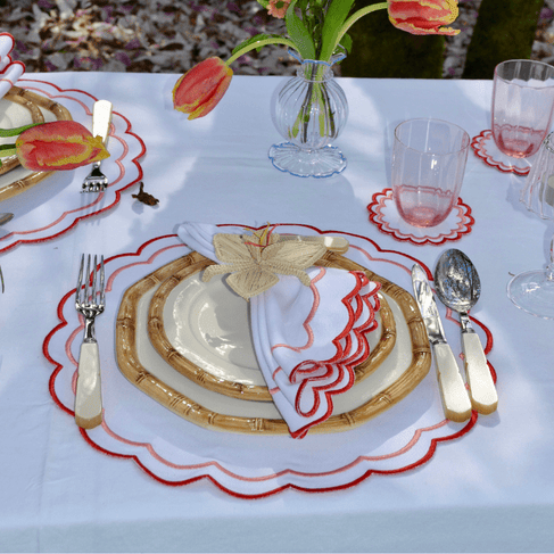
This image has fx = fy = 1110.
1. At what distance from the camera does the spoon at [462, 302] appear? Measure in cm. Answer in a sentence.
The spoon at [462, 302] lies at roughly 107.1 centimeters from the camera.
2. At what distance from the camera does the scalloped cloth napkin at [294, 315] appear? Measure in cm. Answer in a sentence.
The scalloped cloth napkin at [294, 315] lies at roughly 100.1 centimeters from the camera.
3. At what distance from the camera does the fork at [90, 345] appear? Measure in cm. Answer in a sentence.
The fork at [90, 345] lies at roughly 98.3 centimeters from the camera.
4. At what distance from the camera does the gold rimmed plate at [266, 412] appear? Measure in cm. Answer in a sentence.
The gold rimmed plate at [266, 412] lies at roughly 94.7 centimeters from the camera.
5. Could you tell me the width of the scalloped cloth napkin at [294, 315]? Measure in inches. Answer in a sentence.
The scalloped cloth napkin at [294, 315] is roughly 4.6 inches across.
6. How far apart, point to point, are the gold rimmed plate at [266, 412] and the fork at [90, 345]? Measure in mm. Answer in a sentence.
As the crow flies, the gold rimmed plate at [266, 412] to the fork at [90, 345] is 171 millimeters.
